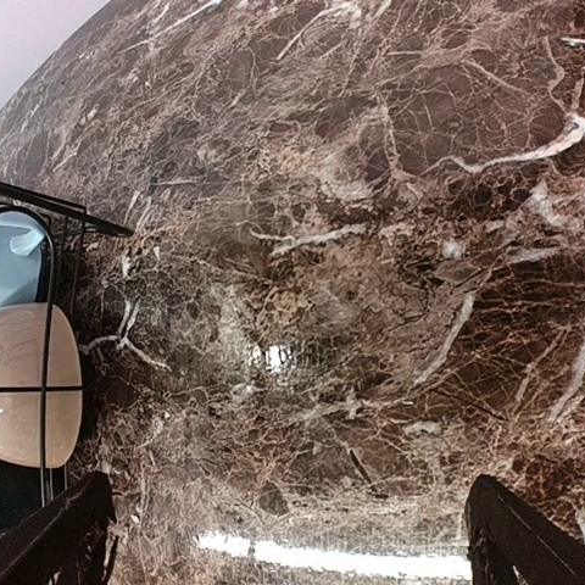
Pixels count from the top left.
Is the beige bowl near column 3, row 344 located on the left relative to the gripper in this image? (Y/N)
Y
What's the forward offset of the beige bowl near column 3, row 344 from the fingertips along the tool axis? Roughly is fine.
Around 11 cm to go.
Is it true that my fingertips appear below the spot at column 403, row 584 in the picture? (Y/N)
N.
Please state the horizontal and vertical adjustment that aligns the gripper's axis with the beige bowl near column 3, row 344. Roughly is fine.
It's 17 cm to the left and 3 cm down.
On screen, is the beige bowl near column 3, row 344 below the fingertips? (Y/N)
N.
